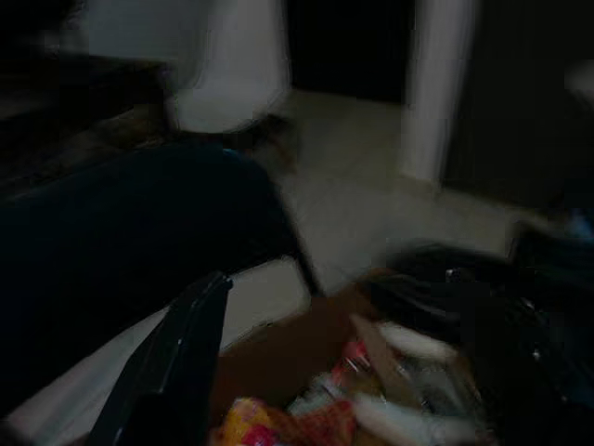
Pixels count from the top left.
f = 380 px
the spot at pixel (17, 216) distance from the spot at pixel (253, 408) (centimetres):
28.9
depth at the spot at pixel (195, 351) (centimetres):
8.1
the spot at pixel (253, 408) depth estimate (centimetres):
35.2
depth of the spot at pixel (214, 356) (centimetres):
9.5
